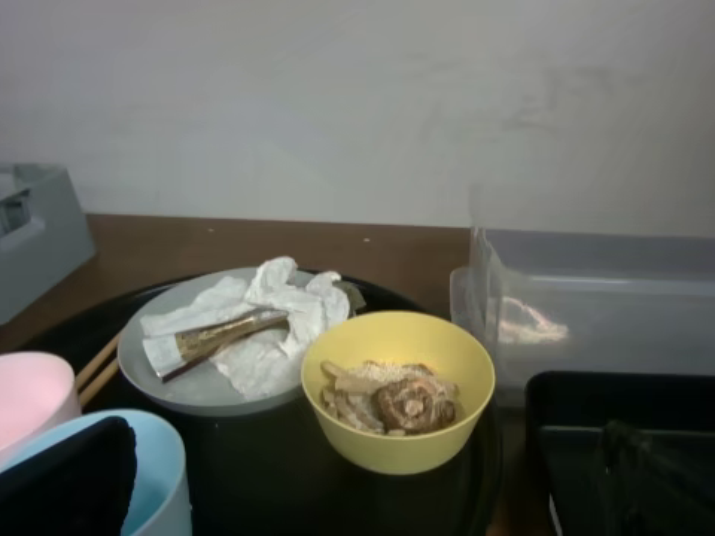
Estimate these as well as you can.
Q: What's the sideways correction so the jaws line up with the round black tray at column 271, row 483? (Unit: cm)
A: 5.4 cm left
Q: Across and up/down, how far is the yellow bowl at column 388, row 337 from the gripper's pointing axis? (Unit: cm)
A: 1.7 cm right and 12.2 cm down
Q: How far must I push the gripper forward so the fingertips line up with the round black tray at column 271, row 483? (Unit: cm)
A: approx. 13.1 cm
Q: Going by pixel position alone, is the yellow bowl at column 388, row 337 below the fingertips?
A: no
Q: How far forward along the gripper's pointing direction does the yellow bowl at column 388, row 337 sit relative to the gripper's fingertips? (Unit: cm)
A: approx. 22.7 cm
